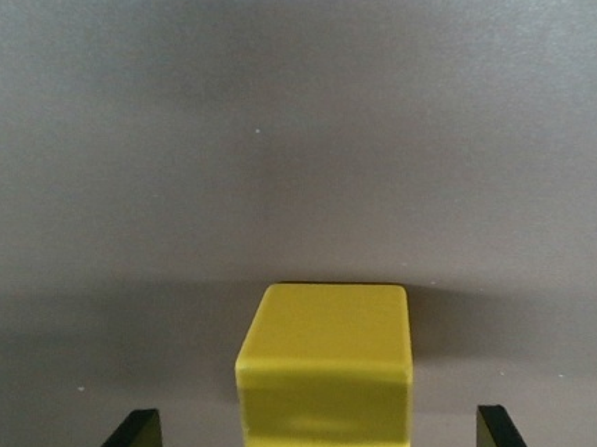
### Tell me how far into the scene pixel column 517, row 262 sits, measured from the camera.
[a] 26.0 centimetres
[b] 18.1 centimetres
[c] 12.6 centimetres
b

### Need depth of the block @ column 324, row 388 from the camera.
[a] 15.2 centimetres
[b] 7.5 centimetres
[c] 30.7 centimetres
a

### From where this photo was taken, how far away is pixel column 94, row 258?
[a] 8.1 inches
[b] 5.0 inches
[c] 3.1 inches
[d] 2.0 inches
a

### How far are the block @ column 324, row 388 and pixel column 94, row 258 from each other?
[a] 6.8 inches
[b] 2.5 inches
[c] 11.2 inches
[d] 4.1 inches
d

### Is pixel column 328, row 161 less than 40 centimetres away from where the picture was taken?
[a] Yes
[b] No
a

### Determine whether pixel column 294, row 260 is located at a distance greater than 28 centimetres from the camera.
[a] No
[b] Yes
a

